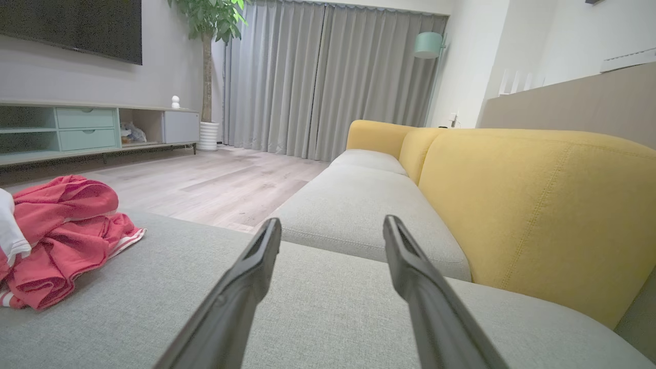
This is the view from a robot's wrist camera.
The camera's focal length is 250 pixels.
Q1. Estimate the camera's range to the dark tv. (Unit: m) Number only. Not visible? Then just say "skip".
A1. 1.68

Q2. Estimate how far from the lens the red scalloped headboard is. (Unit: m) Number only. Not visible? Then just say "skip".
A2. skip

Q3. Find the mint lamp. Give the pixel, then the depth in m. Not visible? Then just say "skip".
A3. (428, 45), 2.76 m

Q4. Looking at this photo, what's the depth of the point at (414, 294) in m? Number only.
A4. 0.07

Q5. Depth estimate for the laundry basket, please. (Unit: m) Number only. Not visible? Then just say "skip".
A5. skip

